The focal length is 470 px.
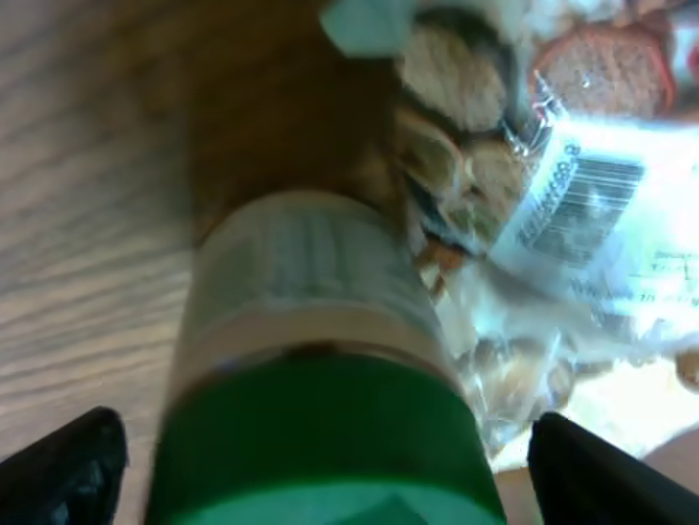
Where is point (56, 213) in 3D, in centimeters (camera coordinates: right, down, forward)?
(-8.1, -1.3, 12.6)

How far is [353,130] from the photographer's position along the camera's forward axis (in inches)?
4.84

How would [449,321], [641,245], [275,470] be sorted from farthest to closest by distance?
[449,321] → [641,245] → [275,470]

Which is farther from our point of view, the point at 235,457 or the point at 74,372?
the point at 74,372

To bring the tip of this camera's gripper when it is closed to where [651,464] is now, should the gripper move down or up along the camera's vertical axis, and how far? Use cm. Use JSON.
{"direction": "down", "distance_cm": 7.3}

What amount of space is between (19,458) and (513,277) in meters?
0.098

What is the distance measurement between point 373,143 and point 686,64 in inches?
2.73

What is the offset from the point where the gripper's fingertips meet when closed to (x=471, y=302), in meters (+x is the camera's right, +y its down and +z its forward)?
(0.037, -0.024, 0.033)

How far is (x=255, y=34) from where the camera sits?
0.106 metres

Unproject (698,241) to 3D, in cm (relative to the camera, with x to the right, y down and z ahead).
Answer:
(6.5, -0.4, 8.9)

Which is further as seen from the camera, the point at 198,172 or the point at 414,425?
the point at 198,172

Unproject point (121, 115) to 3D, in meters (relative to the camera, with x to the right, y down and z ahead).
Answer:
(-0.056, -0.036, 0.113)

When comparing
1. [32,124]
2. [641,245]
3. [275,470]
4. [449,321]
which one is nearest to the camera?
[275,470]

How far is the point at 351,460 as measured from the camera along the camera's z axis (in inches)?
2.51

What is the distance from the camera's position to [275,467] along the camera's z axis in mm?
62

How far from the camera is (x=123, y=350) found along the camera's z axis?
16.0 centimetres

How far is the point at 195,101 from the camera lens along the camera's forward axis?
0.113 meters

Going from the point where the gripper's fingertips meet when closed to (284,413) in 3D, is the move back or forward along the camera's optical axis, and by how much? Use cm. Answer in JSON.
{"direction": "back", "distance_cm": 2.7}

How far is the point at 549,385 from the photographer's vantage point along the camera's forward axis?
0.523 ft

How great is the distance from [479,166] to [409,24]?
0.027m

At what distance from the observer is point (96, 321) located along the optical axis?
0.496 ft

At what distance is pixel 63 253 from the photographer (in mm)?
134

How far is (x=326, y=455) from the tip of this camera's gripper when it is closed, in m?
0.032

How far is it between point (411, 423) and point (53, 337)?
0.443 feet

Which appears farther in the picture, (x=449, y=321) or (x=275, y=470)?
(x=449, y=321)

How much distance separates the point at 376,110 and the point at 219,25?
0.042m
